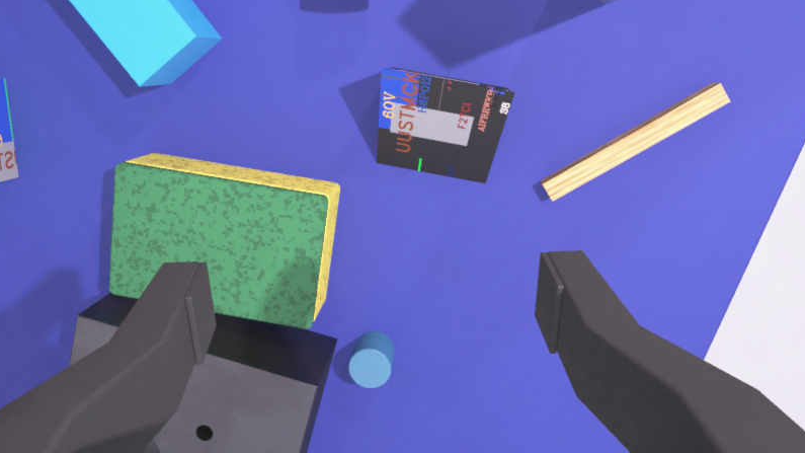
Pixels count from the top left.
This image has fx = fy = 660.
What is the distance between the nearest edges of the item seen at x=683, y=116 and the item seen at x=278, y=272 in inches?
4.2
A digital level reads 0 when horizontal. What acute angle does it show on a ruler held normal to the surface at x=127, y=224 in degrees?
90
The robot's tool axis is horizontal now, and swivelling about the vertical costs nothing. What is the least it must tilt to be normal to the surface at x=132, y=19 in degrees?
90
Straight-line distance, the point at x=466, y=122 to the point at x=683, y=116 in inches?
4.3
